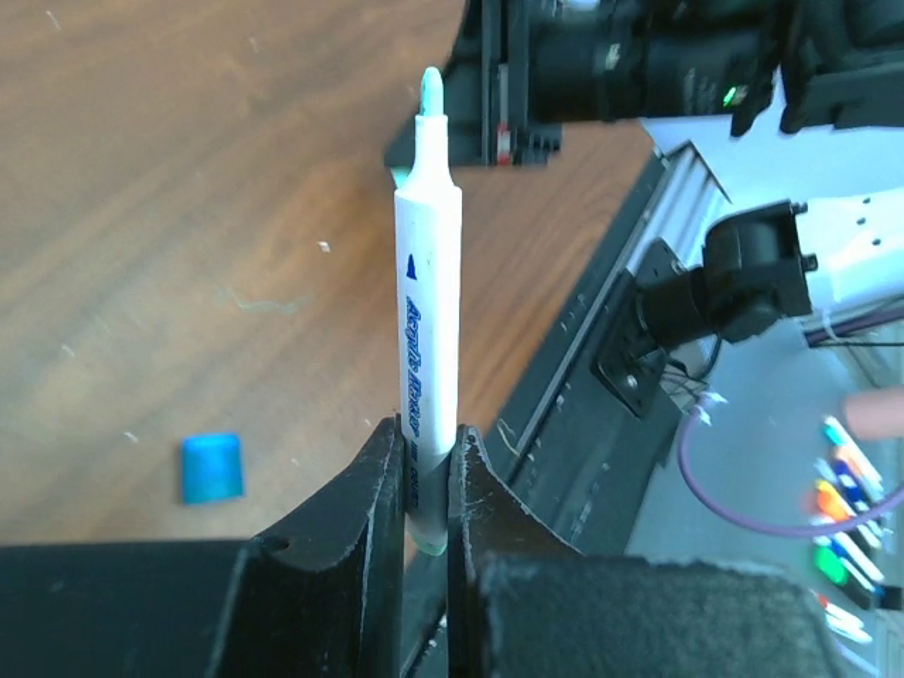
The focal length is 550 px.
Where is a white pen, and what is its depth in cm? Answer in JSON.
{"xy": [428, 198], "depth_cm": 9.5}
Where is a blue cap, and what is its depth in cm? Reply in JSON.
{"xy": [212, 455], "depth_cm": 25.6}
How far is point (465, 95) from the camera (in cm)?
30.8
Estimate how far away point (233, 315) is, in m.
0.294
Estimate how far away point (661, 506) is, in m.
0.457
